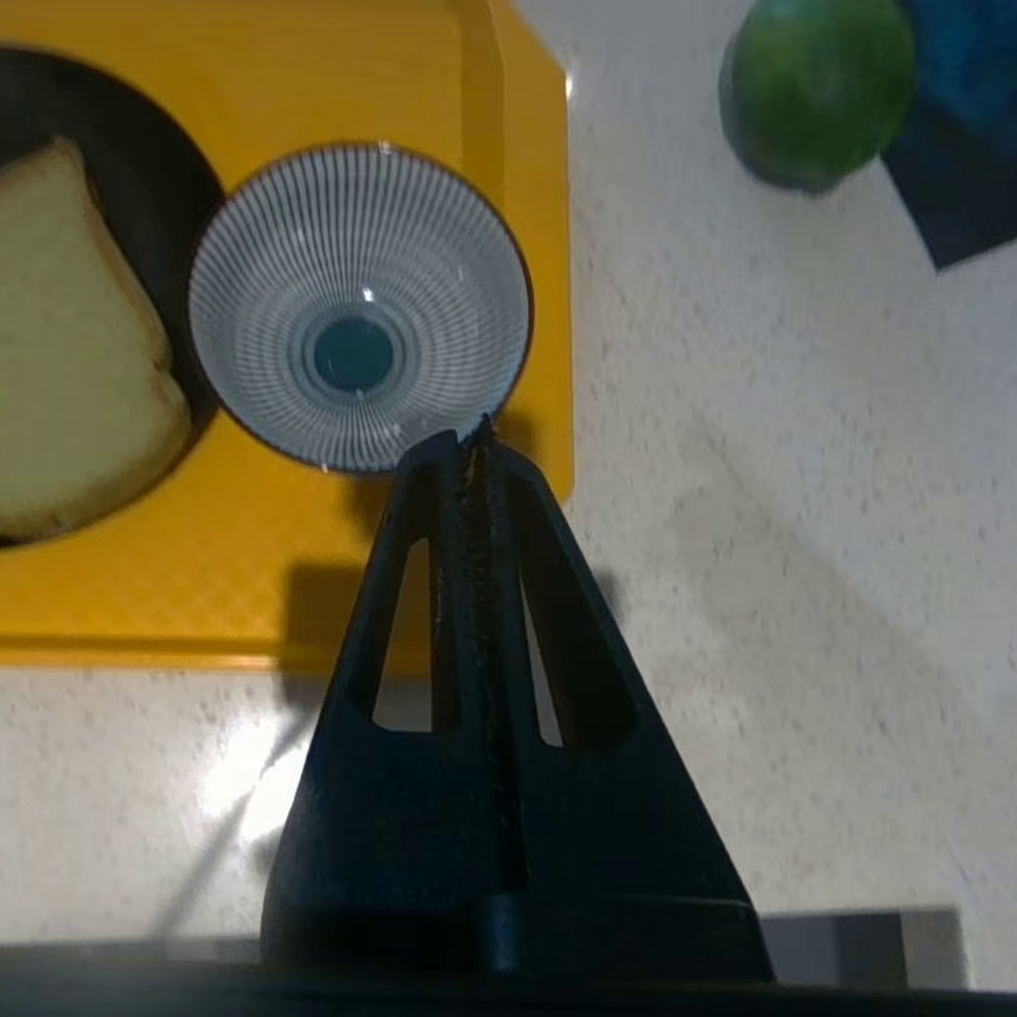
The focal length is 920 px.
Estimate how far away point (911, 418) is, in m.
0.378
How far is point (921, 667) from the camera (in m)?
0.359
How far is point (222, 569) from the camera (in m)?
0.349
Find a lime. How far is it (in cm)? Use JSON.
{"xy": [817, 85], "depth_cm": 34.5}
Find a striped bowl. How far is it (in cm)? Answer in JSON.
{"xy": [359, 304], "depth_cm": 35.6}
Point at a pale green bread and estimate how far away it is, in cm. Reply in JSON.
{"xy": [0, 338], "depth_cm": 33.4}
